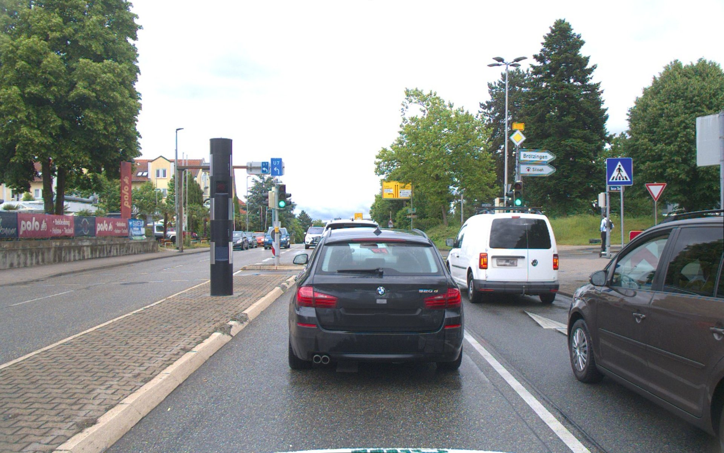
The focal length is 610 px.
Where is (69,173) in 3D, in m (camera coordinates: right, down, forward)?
(-21.01, -3.34, 42.92)

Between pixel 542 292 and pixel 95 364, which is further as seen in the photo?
pixel 542 292

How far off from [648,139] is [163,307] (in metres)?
51.1

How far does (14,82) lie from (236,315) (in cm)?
3229

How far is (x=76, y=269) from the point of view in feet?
78.0

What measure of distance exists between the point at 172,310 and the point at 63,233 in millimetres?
20268

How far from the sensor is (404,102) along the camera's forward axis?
55.8 meters

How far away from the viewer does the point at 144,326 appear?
8.30 m

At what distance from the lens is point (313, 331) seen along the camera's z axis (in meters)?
5.59

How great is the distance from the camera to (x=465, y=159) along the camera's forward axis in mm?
52995

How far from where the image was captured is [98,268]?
83.2 ft

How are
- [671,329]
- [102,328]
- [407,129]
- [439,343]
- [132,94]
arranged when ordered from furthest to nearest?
[407,129] → [132,94] → [102,328] → [439,343] → [671,329]

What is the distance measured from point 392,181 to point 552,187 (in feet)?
60.3

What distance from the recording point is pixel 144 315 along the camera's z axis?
9499mm

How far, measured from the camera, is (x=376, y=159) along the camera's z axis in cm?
5844

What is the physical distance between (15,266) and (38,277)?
307 centimetres

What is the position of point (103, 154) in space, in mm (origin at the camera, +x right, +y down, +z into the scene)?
(-16833, -4162, 38719)

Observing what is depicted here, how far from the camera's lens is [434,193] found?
184ft

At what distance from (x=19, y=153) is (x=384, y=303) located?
34.8 metres

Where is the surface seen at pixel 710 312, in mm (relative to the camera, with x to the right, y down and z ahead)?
(2261, 562, 4023)

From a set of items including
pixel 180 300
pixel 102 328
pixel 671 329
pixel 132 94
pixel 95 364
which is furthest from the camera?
pixel 132 94

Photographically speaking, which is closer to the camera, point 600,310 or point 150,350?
point 600,310
